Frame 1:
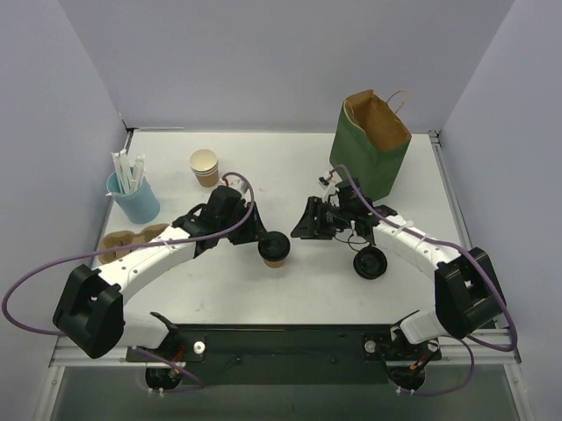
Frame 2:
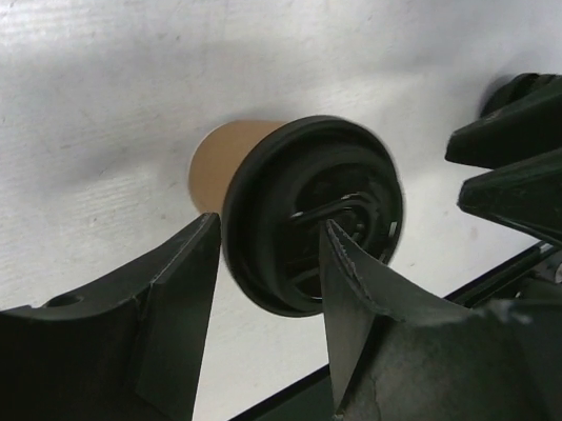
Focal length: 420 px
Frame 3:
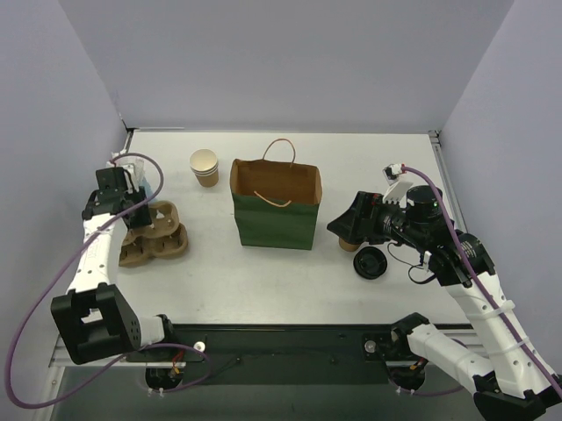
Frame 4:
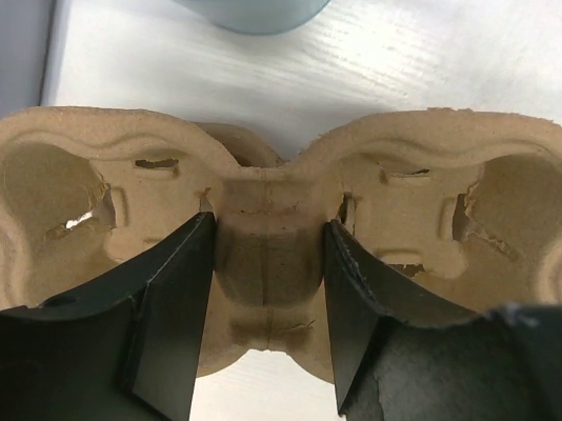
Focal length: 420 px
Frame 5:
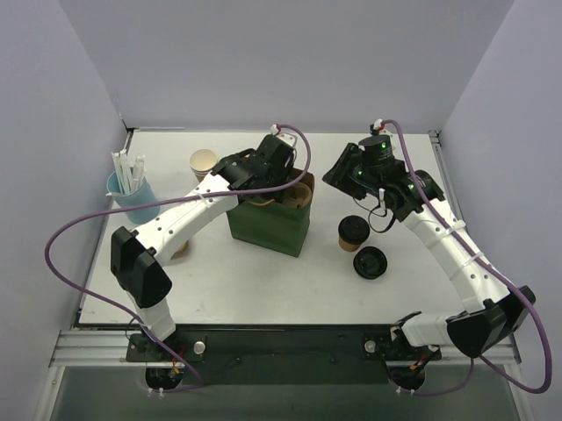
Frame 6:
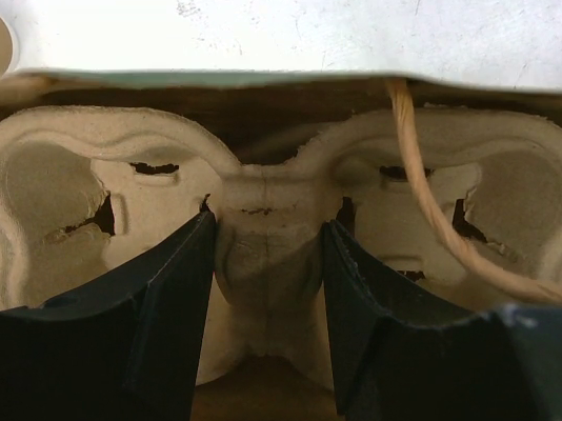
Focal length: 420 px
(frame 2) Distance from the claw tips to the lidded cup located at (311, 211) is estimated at 2.1 cm.
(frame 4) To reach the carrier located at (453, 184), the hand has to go right.
